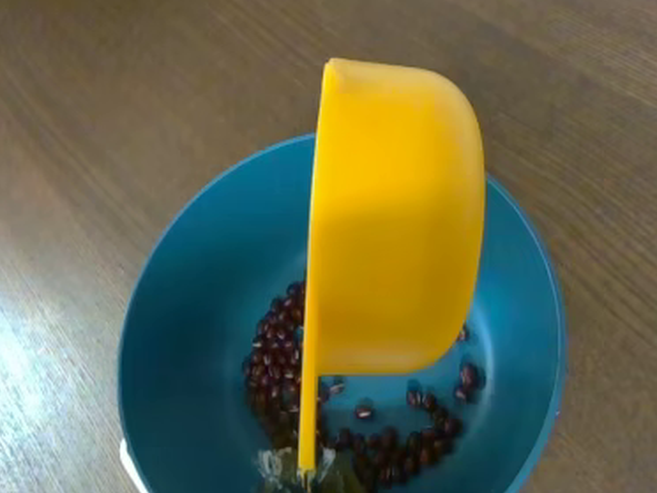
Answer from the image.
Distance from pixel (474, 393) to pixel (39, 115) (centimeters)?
41.0 centimeters.
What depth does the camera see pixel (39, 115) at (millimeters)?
466 millimeters.
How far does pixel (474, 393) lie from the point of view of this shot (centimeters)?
24.1 centimeters.
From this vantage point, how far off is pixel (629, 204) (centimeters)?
29.7 centimeters.
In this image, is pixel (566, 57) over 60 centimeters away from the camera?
No.
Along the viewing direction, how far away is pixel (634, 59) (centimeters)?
33.0 centimeters.
